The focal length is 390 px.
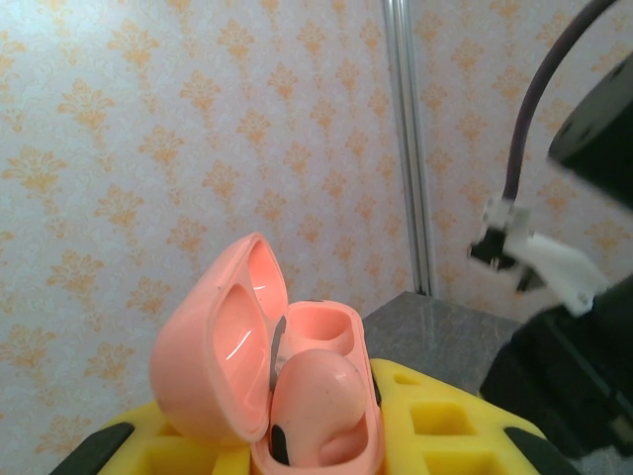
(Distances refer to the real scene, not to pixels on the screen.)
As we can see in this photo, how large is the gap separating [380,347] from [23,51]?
64.3 centimetres

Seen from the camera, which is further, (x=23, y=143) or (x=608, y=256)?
(x=608, y=256)

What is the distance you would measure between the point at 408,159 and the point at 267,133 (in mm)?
331

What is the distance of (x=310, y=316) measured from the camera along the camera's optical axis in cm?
10.1

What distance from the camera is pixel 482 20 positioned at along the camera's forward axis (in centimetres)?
63.5

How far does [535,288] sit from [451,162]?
1.905 feet

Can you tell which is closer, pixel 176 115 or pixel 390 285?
pixel 176 115

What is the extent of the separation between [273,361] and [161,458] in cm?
2.5

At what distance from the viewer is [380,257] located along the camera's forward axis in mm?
812

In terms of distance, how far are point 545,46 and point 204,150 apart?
53.1cm

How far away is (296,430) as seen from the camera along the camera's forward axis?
0.061 meters

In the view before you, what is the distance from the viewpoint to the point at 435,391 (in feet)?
0.235

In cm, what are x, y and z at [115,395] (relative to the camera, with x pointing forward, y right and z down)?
(50.3, -25.6, 20.4)

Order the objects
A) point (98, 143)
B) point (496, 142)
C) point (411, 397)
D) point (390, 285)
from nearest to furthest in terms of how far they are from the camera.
point (411, 397) → point (98, 143) → point (496, 142) → point (390, 285)

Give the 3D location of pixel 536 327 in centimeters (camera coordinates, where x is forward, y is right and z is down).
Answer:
(18.8, 10.9, 4.3)

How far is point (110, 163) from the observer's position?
18.43 inches

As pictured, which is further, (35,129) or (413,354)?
(413,354)

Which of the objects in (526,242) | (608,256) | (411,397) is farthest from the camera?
(608,256)

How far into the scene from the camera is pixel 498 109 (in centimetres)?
66.0

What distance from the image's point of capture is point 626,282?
0.185 m

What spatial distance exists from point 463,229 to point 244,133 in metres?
0.476

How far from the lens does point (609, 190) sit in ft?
0.474

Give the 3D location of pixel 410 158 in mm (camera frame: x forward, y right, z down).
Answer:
(795, 203, -163)
